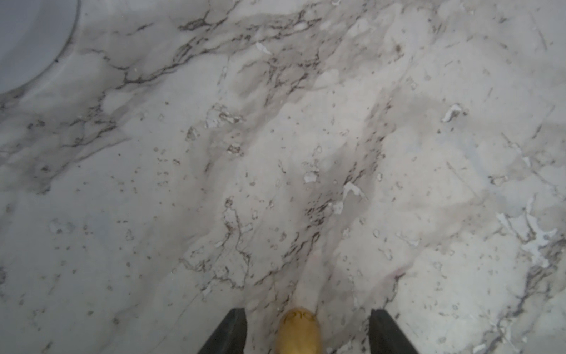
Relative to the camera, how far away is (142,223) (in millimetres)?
117

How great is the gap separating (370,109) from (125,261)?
0.132 m

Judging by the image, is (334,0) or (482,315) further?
(334,0)

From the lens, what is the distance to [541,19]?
111 millimetres

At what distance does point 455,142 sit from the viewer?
0.108 meters

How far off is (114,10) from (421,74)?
0.156 meters

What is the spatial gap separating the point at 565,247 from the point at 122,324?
0.674ft

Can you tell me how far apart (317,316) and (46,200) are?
135mm

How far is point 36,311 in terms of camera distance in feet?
0.385

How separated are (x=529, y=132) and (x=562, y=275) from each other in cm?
6.4

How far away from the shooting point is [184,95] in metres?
0.123

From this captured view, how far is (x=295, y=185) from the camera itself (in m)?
0.113

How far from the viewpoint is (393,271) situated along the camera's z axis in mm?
104

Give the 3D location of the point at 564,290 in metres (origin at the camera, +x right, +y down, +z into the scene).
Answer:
(0.129, 0.049, 0.097)

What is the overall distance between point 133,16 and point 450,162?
170mm

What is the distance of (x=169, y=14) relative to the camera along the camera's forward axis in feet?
0.420

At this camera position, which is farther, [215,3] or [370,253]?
[215,3]

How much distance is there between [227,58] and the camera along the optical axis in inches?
4.83

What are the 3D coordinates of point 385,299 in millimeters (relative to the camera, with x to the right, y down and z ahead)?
(46, 52, 103)

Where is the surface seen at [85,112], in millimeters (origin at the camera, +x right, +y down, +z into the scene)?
(-94, -29, 126)
